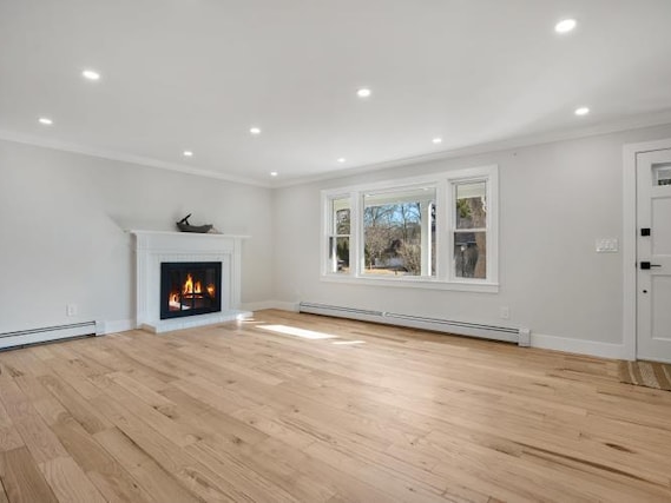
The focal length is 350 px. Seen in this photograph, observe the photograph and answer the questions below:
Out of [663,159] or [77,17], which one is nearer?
[77,17]

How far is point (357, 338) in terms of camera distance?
14.6 ft

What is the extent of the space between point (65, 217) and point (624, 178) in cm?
637

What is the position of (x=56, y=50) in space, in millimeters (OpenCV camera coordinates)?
(-1882, -1359, 2359)

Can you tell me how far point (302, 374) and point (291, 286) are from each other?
3.49 m

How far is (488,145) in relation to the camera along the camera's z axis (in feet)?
14.2

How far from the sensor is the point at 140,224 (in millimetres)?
5015

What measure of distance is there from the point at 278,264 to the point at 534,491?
5.61m

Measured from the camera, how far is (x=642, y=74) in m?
2.67

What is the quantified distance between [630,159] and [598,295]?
143 centimetres

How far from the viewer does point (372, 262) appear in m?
5.67

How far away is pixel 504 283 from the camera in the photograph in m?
4.28

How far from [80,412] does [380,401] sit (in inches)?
80.8

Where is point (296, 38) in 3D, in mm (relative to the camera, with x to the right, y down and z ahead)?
(-248, -1362, 2226)

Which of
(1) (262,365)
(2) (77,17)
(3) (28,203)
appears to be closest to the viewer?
(2) (77,17)

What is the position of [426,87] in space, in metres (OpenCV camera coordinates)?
(0.75, -1.35, 2.87)

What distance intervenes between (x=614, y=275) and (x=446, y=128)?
91.8 inches

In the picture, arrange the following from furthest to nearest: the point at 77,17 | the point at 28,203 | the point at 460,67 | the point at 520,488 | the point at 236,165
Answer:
the point at 236,165 > the point at 28,203 > the point at 460,67 > the point at 77,17 > the point at 520,488

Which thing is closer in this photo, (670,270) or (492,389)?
(492,389)

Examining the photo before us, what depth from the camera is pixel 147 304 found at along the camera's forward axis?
16.3 feet

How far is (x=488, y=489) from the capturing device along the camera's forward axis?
159 centimetres

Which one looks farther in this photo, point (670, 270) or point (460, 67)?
point (670, 270)

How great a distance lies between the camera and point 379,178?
5465 millimetres
